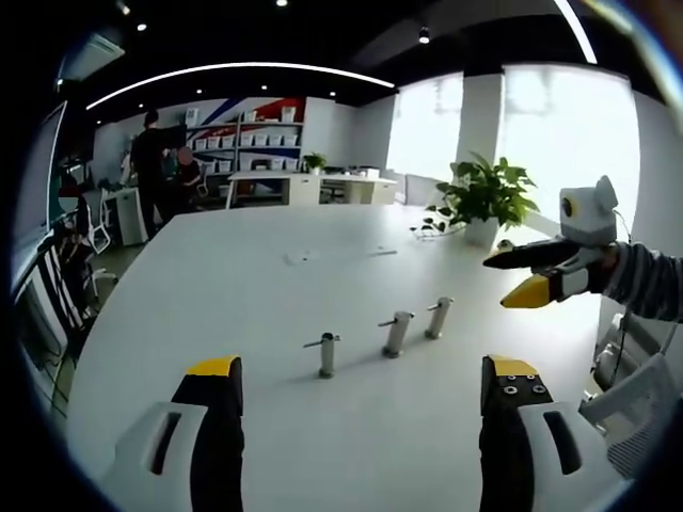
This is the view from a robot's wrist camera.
What's the as-the-crow-flies distance from the spot at (433, 113) to the spot at (225, 222)? Use cm.
Answer:
363
Which of these two is further from the camera: the spot at (297, 146), the spot at (446, 435)?
Answer:
spot at (297, 146)
Estimate how far the spot at (335, 112) lies from the spot at (504, 147) in the physical scene. Use cm.
Answer:
413
nearer the camera? the spot at (335, 112) or the spot at (225, 222)
Answer:
spot at (225, 222)
what is distance of the spot at (287, 99) to the camera
Use cm.
Answer:
417
